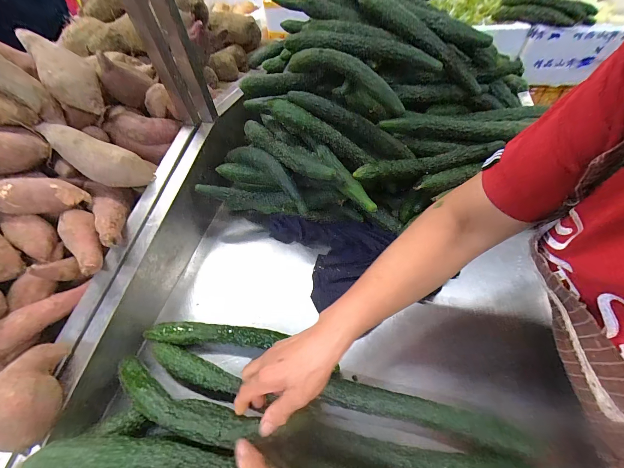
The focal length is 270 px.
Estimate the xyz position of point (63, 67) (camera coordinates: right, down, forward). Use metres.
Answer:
(-0.404, -0.271, 0.445)

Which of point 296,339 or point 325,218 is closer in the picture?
point 296,339

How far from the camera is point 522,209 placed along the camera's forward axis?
0.809 feet

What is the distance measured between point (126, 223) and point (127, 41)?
0.523 m

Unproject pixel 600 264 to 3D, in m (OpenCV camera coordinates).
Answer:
(0.205, 0.022, 0.195)

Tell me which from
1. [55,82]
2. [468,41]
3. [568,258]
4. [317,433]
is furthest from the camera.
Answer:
[468,41]

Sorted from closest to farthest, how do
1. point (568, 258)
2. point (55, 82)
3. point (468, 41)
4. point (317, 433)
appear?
point (568, 258) → point (317, 433) → point (55, 82) → point (468, 41)

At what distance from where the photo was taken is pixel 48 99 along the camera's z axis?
18.33 inches

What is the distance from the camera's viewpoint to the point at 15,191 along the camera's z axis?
40.0cm

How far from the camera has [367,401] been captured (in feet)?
1.143

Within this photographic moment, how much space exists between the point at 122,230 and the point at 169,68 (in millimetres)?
293

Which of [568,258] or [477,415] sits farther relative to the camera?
[477,415]

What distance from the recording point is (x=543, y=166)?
8.74 inches

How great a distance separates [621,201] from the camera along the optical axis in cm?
17.9

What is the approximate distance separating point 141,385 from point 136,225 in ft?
0.801

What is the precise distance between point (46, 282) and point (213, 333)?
0.248 metres

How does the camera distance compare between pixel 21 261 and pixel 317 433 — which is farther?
pixel 21 261

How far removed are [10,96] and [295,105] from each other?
434 mm

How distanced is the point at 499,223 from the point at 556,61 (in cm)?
115.0

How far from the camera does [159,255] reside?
0.466 meters

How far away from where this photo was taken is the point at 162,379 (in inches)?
16.40

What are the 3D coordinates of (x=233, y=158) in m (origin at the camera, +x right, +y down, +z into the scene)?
(-0.159, -0.154, 0.554)

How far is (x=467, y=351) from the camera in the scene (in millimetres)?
415
